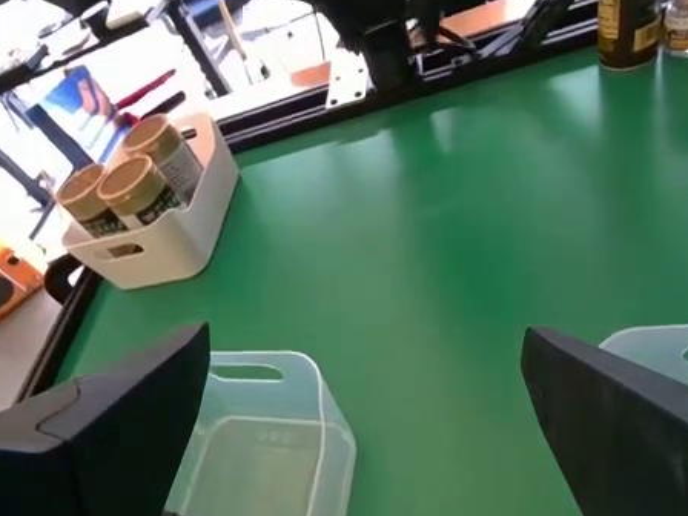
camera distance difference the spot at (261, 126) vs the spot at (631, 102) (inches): 7.4
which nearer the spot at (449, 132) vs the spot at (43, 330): spot at (449, 132)
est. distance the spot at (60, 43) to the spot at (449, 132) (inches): 77.9
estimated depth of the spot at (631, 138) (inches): 16.3
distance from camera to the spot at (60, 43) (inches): 74.5
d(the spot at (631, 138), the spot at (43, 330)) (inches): 89.2
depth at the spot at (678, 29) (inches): 17.3
